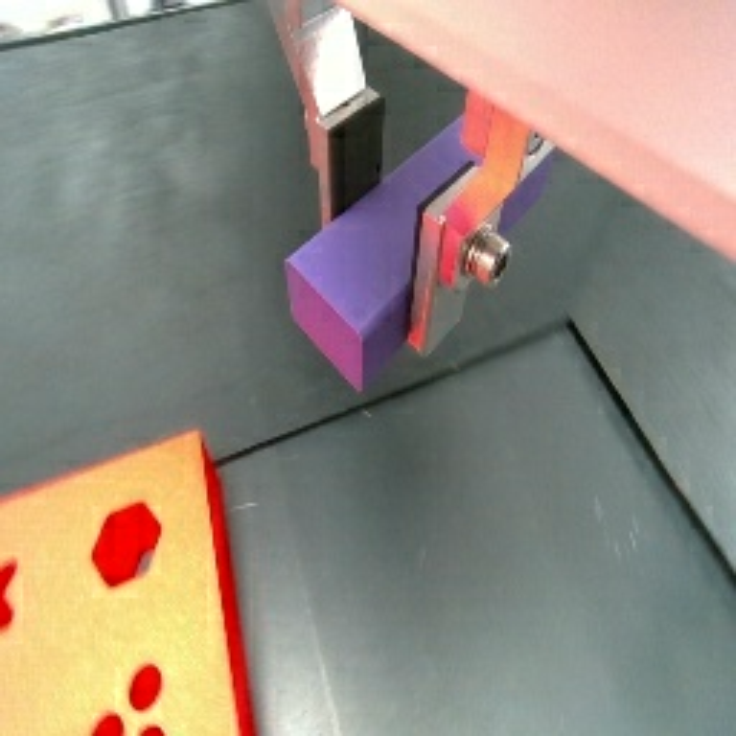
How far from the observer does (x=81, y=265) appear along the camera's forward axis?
26.8 cm

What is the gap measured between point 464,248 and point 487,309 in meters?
0.246

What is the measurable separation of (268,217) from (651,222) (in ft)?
0.920

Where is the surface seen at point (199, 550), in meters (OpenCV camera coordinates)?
(-0.084, 0.071, 0.236)

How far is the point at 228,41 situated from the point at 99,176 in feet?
0.321

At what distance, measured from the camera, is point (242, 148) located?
280 millimetres

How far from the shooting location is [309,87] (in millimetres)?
122

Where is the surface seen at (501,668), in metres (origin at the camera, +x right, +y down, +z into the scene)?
(0.082, 0.128, 0.257)

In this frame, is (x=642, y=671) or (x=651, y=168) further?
(x=642, y=671)

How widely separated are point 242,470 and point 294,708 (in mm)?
118

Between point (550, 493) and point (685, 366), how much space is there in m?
0.115

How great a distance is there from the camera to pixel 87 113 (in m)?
0.257

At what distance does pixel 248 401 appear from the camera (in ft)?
1.003

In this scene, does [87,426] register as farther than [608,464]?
No

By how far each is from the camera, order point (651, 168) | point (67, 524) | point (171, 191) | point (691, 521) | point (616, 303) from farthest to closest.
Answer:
point (616, 303)
point (691, 521)
point (171, 191)
point (67, 524)
point (651, 168)

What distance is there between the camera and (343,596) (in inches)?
10.80

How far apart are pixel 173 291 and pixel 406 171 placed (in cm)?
18.7

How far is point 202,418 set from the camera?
0.300 m

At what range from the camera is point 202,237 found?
0.283 meters

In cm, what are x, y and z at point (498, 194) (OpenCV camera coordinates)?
(3.2, -3.1, 10.4)

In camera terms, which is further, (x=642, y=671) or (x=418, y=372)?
(x=418, y=372)

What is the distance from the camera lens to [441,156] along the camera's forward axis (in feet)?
0.515

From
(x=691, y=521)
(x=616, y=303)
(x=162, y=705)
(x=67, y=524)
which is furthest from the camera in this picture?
(x=616, y=303)
